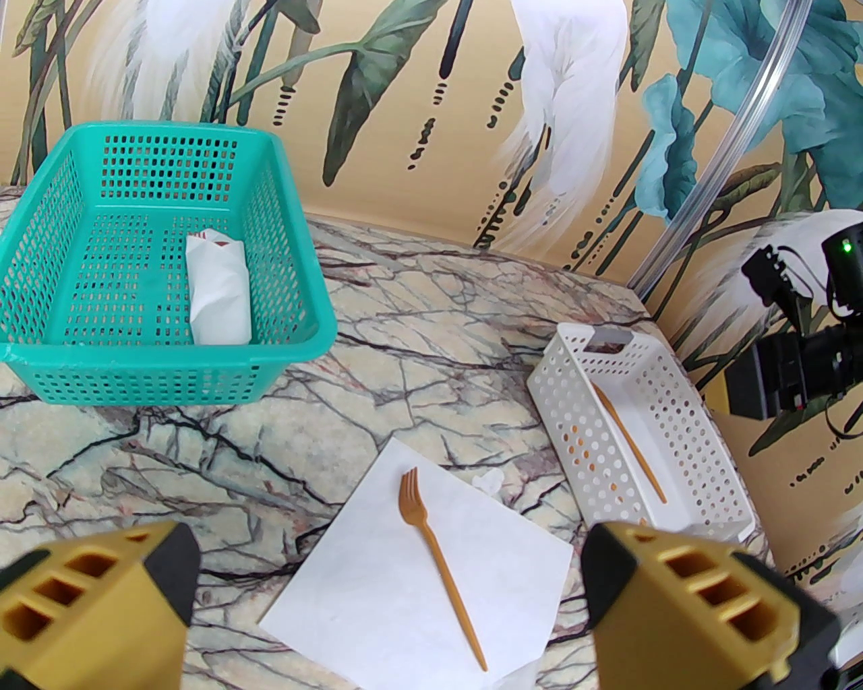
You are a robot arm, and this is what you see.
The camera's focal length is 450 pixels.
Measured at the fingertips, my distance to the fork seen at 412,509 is twenty-five centimetres.
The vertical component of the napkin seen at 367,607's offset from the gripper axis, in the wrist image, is twenty centimetres down.
